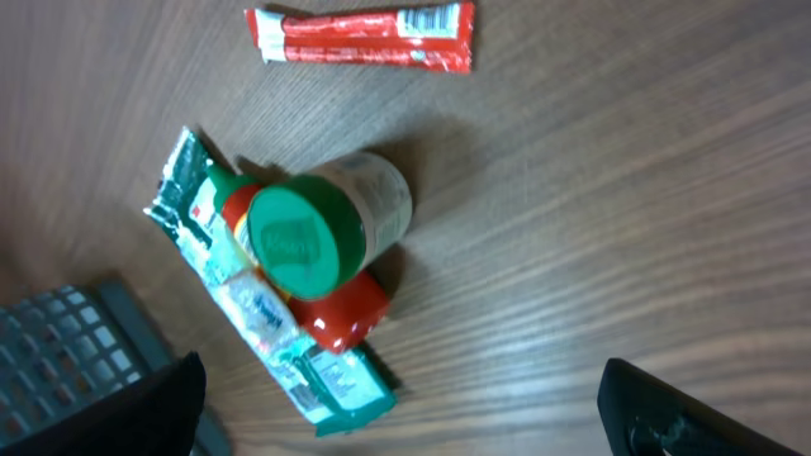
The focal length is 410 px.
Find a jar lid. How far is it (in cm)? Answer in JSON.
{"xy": [306, 226], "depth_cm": 20.8}
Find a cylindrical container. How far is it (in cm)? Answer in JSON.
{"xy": [331, 217], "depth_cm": 20.4}
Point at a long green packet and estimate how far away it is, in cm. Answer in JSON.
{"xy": [342, 397], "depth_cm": 36.8}
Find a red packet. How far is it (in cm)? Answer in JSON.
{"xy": [412, 37], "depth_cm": 21.8}
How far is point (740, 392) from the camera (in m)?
0.21
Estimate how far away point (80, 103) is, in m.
0.44
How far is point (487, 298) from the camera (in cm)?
27.0
